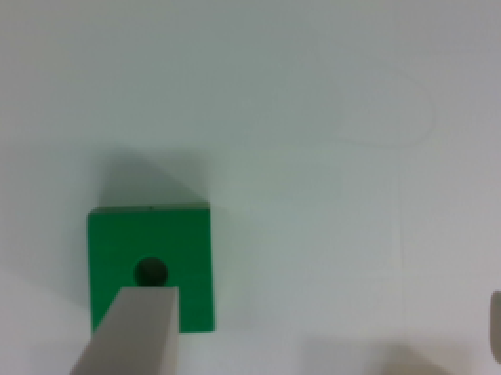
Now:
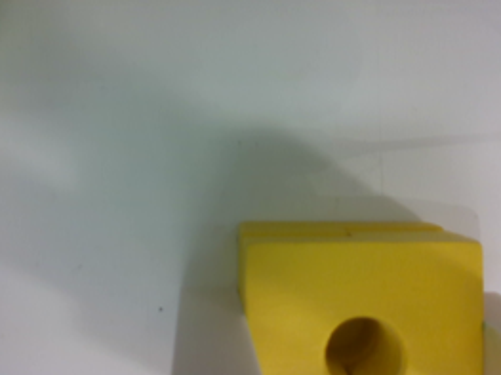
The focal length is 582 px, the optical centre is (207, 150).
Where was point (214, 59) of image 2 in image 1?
[328, 304]
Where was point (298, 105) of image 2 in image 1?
[370, 327]
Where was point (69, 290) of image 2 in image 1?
out of view
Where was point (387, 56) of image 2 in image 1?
[415, 302]
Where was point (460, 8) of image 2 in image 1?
[451, 279]
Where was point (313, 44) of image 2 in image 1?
[377, 297]
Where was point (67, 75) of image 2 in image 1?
[255, 312]
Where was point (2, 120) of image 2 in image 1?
[224, 335]
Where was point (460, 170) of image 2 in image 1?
[451, 359]
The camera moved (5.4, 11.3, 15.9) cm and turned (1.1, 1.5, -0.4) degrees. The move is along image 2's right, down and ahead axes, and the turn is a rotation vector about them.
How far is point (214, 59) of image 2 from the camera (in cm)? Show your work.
In image 1: (328, 304)
Lens distortion: small
With the camera's turn undone = (328, 304) rotated by (-1.1, -1.5, 0.4) degrees = (312, 316)
Disparity in y = 316 - 59 = 257 px
Pixels from centre = 316 - 150 = 166 px
Depth = (focal length * move down - pixels from centre * move ahead) / disparity = (582 * 11.3 - 166 * 15.9) / 257 = (6576.6 - 2639.4) / 257 = 3937.2 / 257 = 15.3 cm
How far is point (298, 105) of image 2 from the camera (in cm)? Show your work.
In image 1: (370, 327)
Lens distortion: small
With the camera's turn undone = (370, 327) rotated by (-1.1, -1.5, 0.4) degrees = (353, 339)
Disparity in y = 339 - 105 = 234 px
Pixels from centre = 339 - 150 = 189 px
Depth = (focal length * move down - pixels from centre * move ahead) / disparity = (582 * 11.3 - 189 * 15.9) / 234 = (6576.6 - 3005.1) / 234 = 3571.5 / 234 = 15.3 cm
